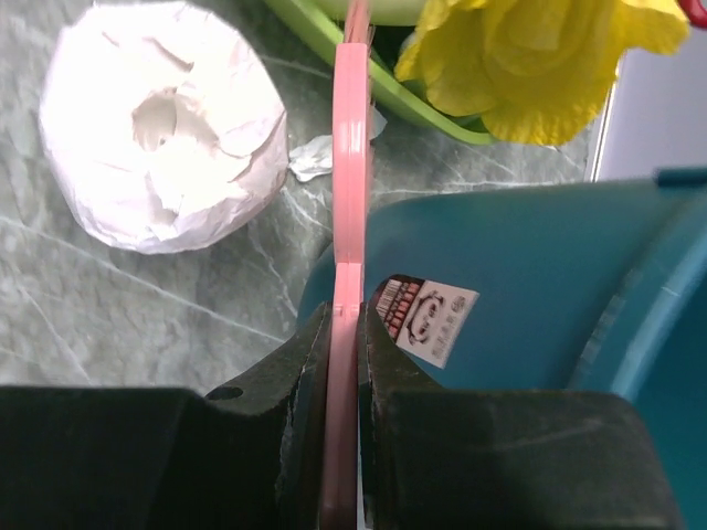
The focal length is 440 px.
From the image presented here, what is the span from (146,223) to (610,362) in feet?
0.593

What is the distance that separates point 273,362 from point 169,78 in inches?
6.10

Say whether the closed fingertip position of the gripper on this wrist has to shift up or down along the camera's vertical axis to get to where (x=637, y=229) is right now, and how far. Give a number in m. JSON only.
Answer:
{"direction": "up", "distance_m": 0.028}

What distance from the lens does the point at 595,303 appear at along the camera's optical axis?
11.2 cm

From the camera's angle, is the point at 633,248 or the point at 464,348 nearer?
the point at 633,248

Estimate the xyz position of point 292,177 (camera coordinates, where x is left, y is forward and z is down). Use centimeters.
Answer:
(5.3, 33.3, -6.5)

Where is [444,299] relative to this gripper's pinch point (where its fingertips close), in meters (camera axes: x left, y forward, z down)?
(-0.036, 0.013, -0.005)

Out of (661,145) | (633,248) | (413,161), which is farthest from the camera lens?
(661,145)

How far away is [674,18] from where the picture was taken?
182 mm

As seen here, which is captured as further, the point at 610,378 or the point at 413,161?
the point at 413,161

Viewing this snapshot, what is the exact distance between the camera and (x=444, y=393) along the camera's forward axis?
0.034 m

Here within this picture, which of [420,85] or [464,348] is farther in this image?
[420,85]

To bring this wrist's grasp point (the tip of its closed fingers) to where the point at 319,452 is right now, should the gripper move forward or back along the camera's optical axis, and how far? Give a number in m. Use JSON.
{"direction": "back", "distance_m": 0.050}

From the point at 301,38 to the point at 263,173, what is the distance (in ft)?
0.510

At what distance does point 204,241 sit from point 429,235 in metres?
0.104

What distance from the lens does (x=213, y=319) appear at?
1.057 feet

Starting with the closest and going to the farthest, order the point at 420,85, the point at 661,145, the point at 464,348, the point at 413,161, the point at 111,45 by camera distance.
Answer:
the point at 464,348 < the point at 111,45 < the point at 420,85 < the point at 413,161 < the point at 661,145

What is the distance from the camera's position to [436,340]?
153 mm

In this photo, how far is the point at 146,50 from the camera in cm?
18.3

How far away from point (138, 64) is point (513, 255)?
0.564 ft

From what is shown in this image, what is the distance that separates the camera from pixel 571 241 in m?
0.137

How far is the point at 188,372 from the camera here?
0.319 m

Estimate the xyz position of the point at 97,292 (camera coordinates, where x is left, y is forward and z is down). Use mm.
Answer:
(175, 286, 20)

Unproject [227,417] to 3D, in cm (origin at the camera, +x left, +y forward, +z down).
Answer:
(1.3, 4.2, 1.5)

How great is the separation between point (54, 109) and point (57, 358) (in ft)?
0.593

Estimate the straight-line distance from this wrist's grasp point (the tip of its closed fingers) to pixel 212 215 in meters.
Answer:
0.076

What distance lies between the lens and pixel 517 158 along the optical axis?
0.433 m
